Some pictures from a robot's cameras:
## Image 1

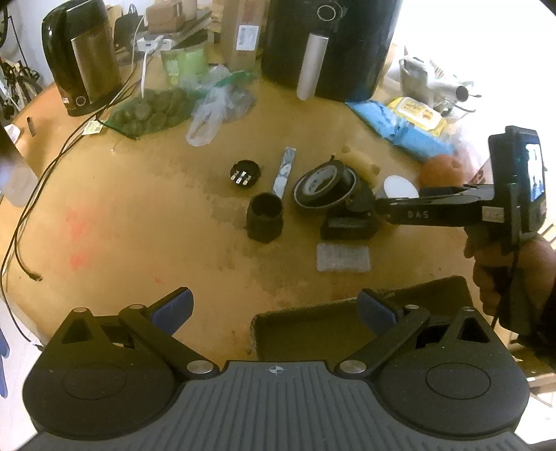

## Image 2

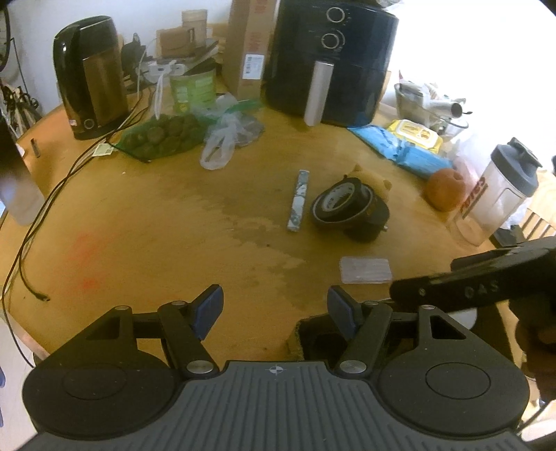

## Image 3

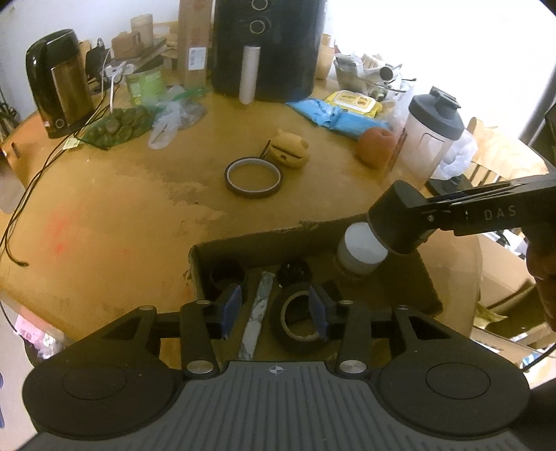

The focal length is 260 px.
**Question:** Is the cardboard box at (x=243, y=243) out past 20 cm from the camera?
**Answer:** yep

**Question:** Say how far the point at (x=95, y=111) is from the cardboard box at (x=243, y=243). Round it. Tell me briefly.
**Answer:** Roughly 60 cm in a straight line.

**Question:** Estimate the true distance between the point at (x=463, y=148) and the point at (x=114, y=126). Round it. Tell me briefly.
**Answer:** ~69 cm

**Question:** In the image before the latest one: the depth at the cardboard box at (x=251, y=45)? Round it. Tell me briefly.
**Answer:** It's about 43 cm away.

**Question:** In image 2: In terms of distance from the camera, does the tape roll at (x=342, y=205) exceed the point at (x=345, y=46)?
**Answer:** nope

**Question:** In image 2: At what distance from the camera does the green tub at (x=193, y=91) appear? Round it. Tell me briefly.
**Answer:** It's 43 cm away.

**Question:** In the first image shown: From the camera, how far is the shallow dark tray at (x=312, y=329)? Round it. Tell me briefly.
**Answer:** 26 cm, roughly.

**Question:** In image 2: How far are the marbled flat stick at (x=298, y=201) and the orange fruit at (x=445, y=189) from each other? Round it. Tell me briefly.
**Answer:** approx 26 cm

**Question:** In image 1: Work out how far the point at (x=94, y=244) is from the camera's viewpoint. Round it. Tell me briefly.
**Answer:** 28 cm, roughly.

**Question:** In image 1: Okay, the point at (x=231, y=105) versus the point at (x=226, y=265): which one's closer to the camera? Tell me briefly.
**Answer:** The point at (x=226, y=265) is nearer the lens.

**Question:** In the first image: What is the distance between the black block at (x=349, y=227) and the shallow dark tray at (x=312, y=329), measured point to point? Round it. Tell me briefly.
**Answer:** roughly 12 cm

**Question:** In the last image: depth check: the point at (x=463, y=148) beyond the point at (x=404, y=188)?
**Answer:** yep

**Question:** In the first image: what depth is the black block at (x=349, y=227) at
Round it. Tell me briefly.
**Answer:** About 29 cm.

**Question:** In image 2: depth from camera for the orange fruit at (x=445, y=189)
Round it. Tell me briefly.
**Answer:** About 37 cm from the camera.

